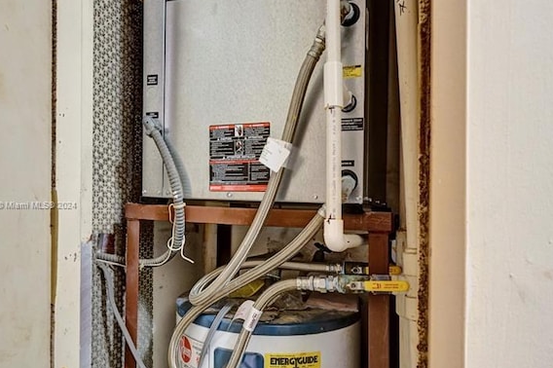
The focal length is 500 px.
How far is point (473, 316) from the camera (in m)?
0.54
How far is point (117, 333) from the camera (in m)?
1.19
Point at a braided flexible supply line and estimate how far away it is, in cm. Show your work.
Location: (273, 184)
Opposite edges: (214, 299), (323, 26)
Apparent size = sqrt((323 - 214)**2 + (299 - 26)**2) = 294 px
Physical size ~ 60.0 cm
Depth = focal length * physical size / apparent size = 500 * 60.0 / 294 = 102.0 cm
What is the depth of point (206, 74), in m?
1.13
